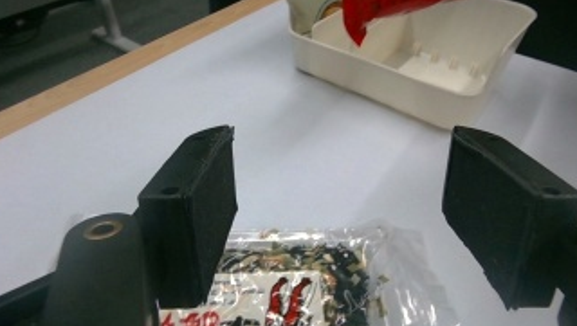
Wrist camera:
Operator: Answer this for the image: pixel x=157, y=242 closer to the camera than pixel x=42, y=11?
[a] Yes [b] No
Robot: [a] Yes
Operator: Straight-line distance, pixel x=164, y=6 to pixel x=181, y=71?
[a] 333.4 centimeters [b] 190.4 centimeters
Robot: [b] 190.4 centimeters
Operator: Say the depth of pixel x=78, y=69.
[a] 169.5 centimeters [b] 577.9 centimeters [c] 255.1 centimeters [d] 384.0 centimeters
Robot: [a] 169.5 centimeters
